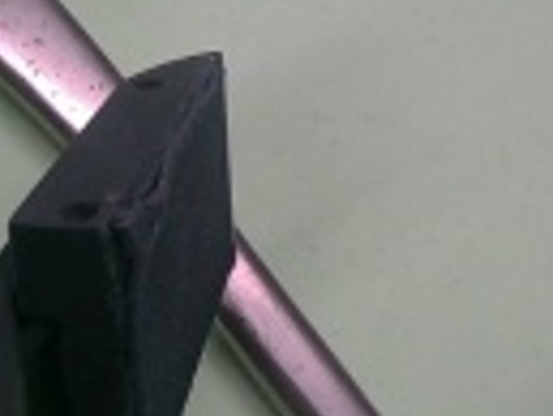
Going straight from the surface at [190, 358] to the surface at [57, 332] covers 1.9 centimeters.
Going straight from the surface at [507, 250] to the surface at [327, 10] covers 5.6 centimeters.
Going straight from the surface at [53, 340] to the surface at [353, 40] covers 11.1 centimeters.
In camera coordinates, the surface at [53, 340] has a depth of 7.6 centimeters.
Comparing how far the surface at [57, 332] and the surface at [507, 250] are from the camera, the nearer is the surface at [57, 332].
Comparing the surface at [190, 358] with the surface at [465, 285], the object at greater depth is the surface at [465, 285].
